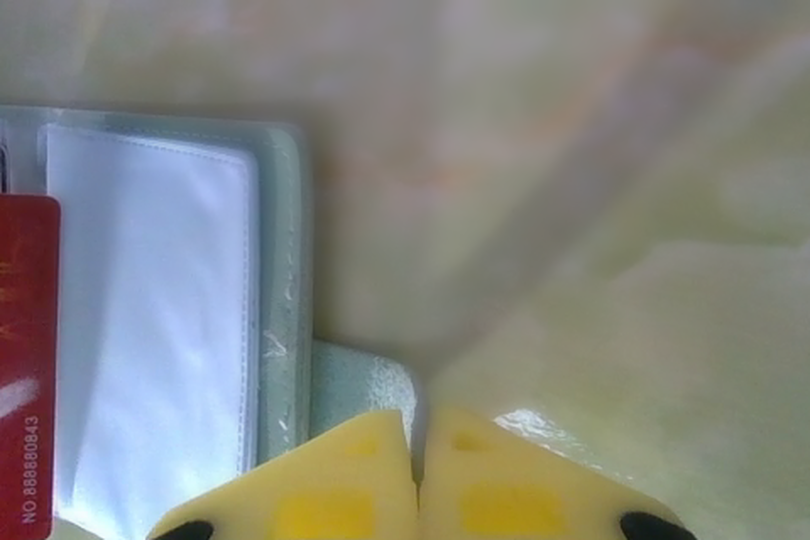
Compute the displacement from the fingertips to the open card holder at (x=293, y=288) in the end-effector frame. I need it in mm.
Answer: 22 millimetres to the left, then 4 millimetres up, then 34 millimetres forward
